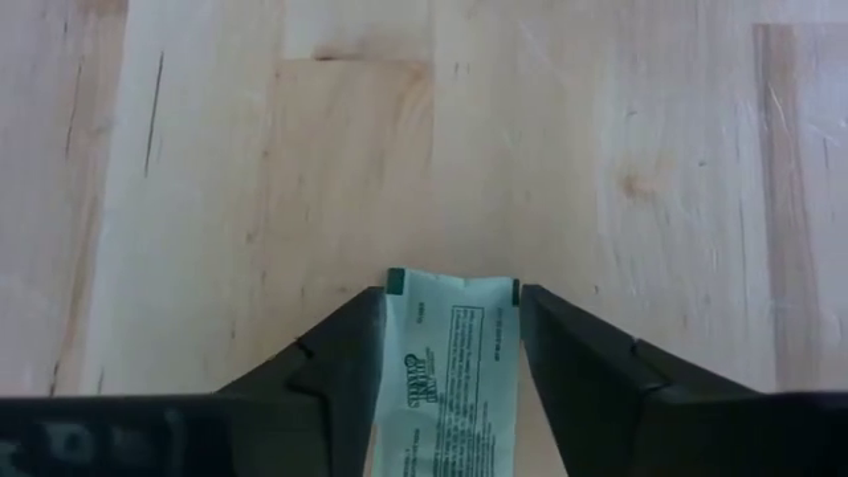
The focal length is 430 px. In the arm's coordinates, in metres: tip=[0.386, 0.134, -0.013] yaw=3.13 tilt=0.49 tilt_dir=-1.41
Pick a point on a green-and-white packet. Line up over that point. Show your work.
Green-and-white packet: pixel (448, 386)
Going straight down, the gripper lands at: (463, 310)
Gap right in the image ≈ -0.004 m
Gap up in the image ≈ -0.017 m
Image right, in the arm's axes = (cos(yaw), sin(yaw)) = (cos(3.13), sin(3.13)) = (-1.000, 0.012)
Image up, in the arm's axes = (-sin(yaw), cos(yaw)) = (-0.012, -1.000)
Move = gap right · image right + gap up · image up = -0.004 · (-1.000, 0.012) + (-0.017) · (-0.012, -1.000) = (0.004, 0.017) m
Target = tip + move = (0.386, 0.134) + (0.004, 0.017) = (0.390, 0.151) m
Length of the move = √(0.004² + 0.017²) = 0.017 m
Lined up already (within 0.02 m)? 0.017 < 0.02, so yes
